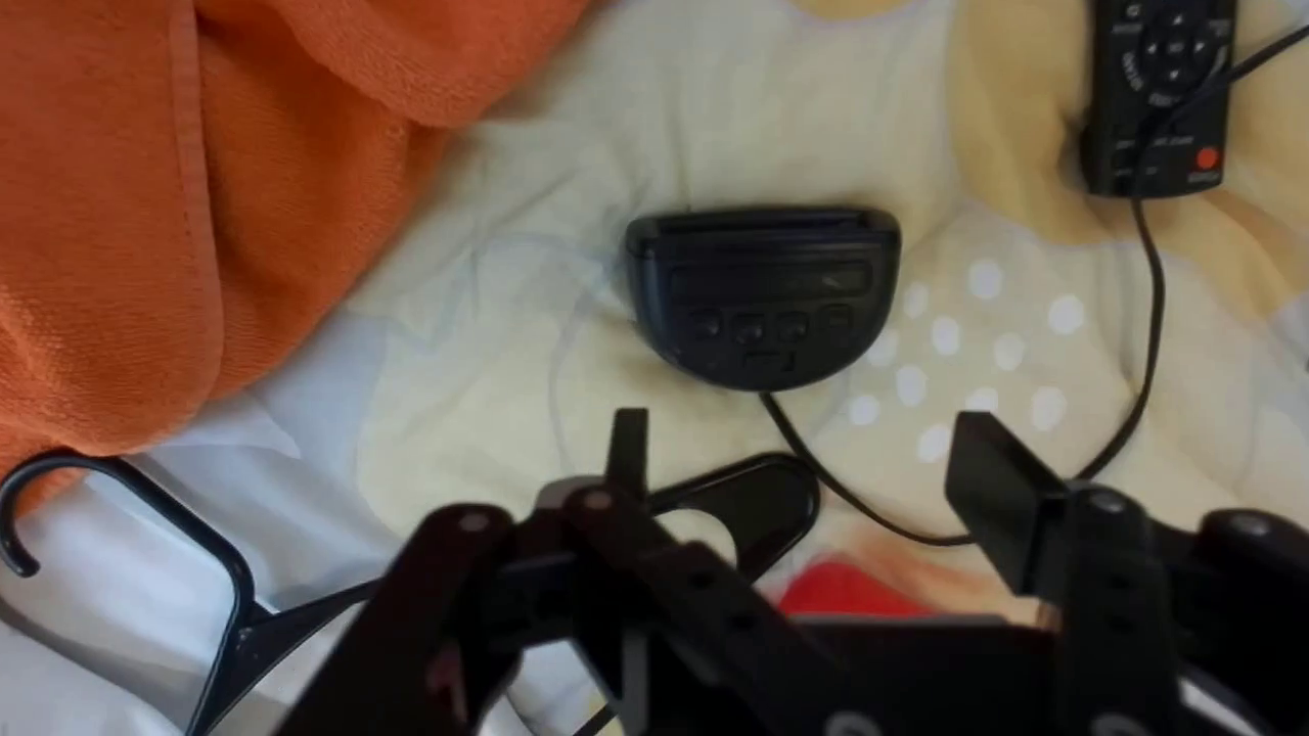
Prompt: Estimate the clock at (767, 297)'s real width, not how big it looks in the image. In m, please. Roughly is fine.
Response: About 0.09 metres

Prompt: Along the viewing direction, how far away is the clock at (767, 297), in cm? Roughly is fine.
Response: About 26 centimetres

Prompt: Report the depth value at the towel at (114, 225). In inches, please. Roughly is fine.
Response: About 8 inches

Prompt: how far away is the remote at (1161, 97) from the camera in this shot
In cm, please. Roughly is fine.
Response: About 27 centimetres

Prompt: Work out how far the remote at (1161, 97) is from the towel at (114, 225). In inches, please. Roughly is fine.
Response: About 13 inches

